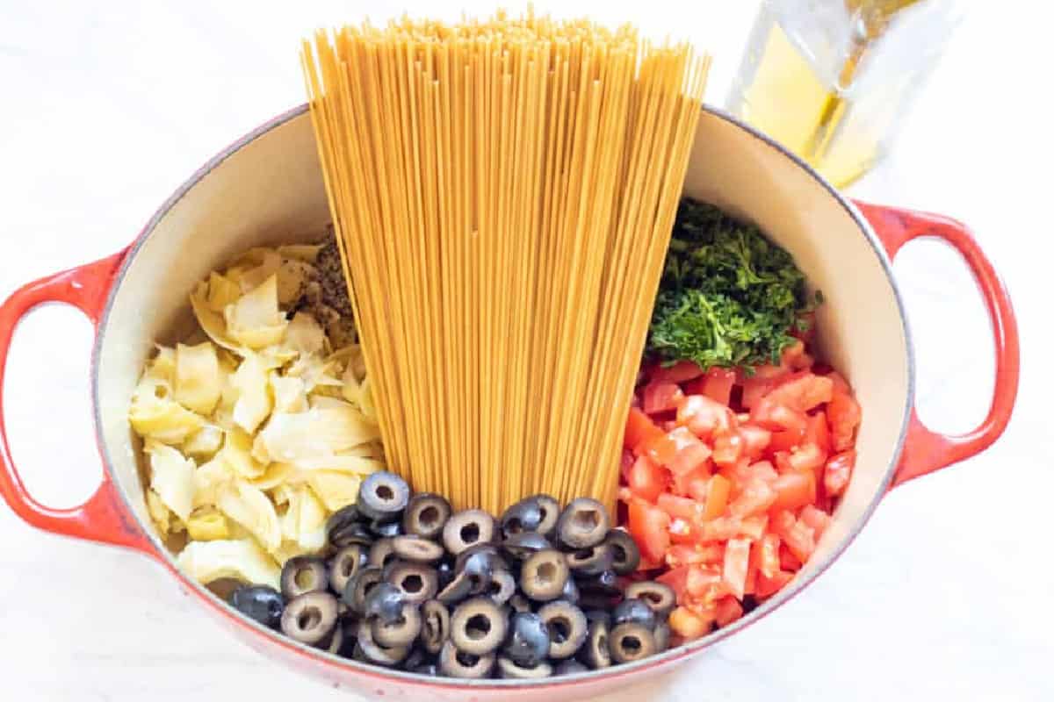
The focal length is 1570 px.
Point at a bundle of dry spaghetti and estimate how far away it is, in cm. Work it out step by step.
Location: (501, 237)
Opposite edges: (496, 17), (509, 502)
Size in pixels = √((509 − 496)² + (502 − 17)²) = 485 px
Actual size ≈ 16.7 cm
Distance from the camera = focal length × actual size ÷ size in pixels = 1570 × 16.7 ÷ 485 = 54.1 cm
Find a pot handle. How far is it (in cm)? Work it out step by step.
Location: (1003, 335)
Opposite edges: (938, 215), (968, 457)
Size in pixels = √((968 − 938)² + (457 − 215)²) = 244 px
Actual size ≈ 8.2 cm
Distance from the camera = focal length × actual size ÷ size in pixels = 1570 × 8.2 ÷ 244 = 52.8 cm
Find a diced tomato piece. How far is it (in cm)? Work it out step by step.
Location: (803, 391)
Opposite edges: (765, 397), (833, 387)
Size in pixels = √((833 − 765)² + (397 − 387)²) = 69 px
Actual size ≈ 2.5 cm
Distance from the camera = focal length × actual size ÷ size in pixels = 1570 × 2.5 ÷ 69 = 56.9 cm
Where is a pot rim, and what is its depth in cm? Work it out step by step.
Location: (501, 684)
Opposite edges: (97, 438), (894, 469)
Size in pixels = √((894 − 97)² + (469 − 438)²) = 798 px
Actual size ≈ 24.9 cm
Distance from the camera = focal length × actual size ÷ size in pixels = 1570 × 24.9 ÷ 798 = 49.0 cm
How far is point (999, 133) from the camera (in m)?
0.685
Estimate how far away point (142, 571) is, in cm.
60.1
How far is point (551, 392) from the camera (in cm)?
56.7
